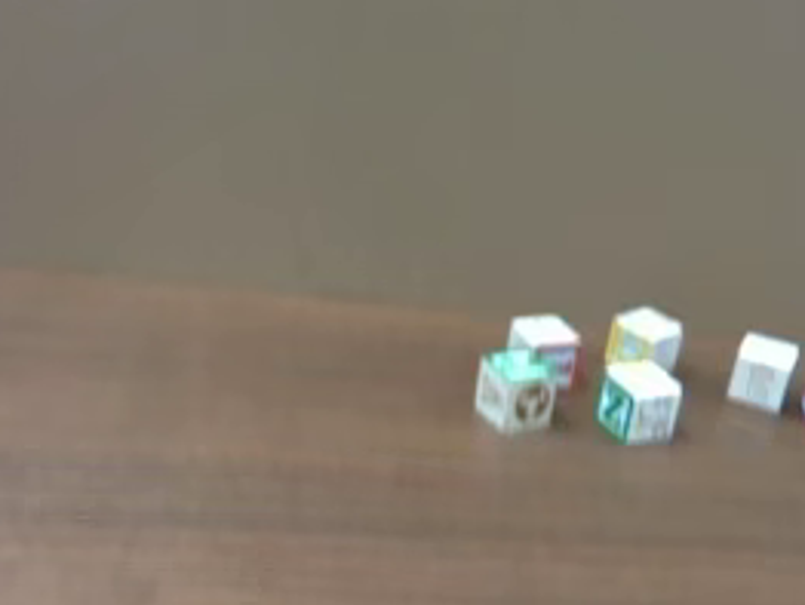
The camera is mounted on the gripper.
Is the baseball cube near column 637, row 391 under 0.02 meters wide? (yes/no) No.
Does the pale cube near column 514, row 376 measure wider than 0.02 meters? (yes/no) Yes.
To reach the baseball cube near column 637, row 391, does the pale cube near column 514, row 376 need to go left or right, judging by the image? Right.
